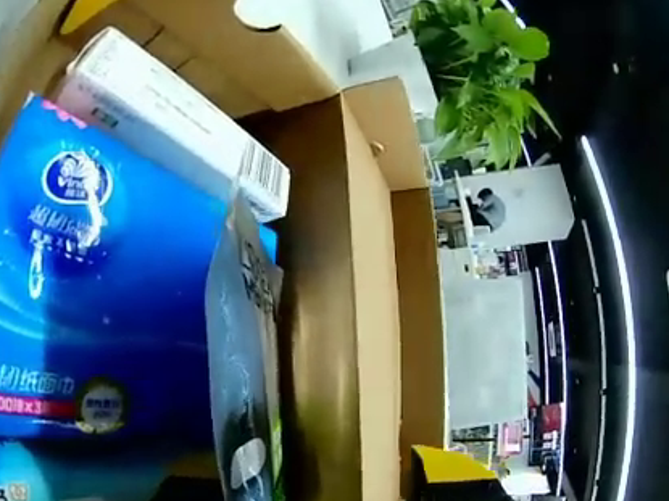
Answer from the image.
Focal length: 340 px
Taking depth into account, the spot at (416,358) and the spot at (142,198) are 10 inches apart.
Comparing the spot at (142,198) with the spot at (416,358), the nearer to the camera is the spot at (142,198).
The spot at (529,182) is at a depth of 202 inches.
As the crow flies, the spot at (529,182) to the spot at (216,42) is 242 inches.
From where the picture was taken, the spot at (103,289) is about 3 inches away.
